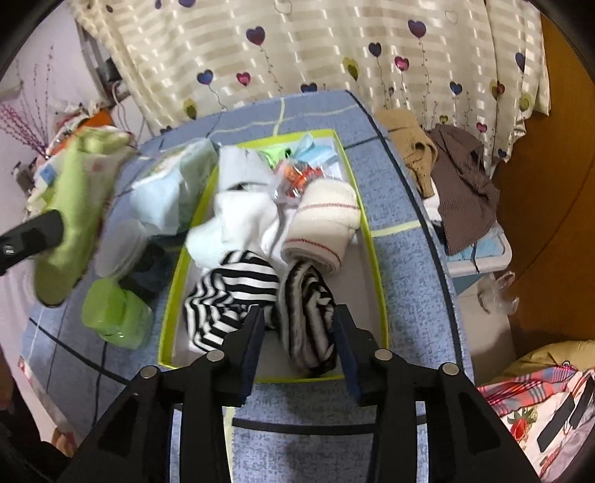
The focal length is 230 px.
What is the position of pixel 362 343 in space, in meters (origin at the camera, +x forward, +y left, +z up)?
(0.087, -0.027, -0.038)

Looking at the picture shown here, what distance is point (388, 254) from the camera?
18.0cm

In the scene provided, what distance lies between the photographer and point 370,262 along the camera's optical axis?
15.4cm

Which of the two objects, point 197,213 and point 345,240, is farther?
point 197,213

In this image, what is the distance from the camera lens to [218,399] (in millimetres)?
63

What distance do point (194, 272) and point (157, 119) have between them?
63.6 cm

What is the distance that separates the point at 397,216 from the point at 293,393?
0.173 m

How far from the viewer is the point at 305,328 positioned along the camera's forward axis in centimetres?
12.7

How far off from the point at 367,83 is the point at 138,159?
2.173 feet

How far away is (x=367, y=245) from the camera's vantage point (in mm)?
162

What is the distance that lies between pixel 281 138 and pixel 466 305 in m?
0.948

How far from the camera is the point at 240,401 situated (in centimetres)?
6.5

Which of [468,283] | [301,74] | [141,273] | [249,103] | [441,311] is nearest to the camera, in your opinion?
[441,311]

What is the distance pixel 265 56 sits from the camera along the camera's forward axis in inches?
18.30

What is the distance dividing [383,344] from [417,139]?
0.455 meters

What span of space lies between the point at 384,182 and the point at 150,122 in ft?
2.330

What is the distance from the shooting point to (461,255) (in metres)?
0.504

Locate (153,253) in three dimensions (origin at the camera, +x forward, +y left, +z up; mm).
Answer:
(196, 142, -1)

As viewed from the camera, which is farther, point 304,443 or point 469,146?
point 469,146

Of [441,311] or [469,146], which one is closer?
[441,311]

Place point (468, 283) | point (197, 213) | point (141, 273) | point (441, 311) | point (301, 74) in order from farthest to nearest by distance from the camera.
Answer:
1. point (468, 283)
2. point (301, 74)
3. point (197, 213)
4. point (141, 273)
5. point (441, 311)

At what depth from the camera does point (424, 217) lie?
189mm

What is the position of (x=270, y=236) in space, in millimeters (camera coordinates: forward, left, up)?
(183, 21, 13)
